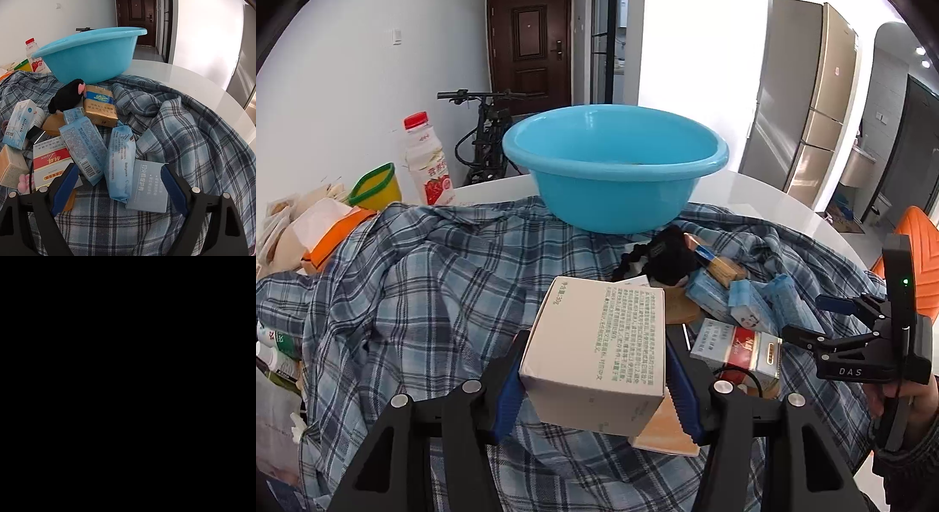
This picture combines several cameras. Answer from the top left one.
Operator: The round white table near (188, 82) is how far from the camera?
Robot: 32.9cm
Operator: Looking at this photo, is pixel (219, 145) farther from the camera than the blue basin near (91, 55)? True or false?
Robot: false
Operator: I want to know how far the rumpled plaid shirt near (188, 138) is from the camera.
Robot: 15.1cm
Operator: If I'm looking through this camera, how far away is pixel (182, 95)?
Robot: 20.1cm
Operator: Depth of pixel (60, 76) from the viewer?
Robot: 22.7cm
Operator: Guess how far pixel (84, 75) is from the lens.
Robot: 22.4cm
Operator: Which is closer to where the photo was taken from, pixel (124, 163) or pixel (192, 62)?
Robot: pixel (124, 163)
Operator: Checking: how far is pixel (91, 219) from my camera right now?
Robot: 11.5cm
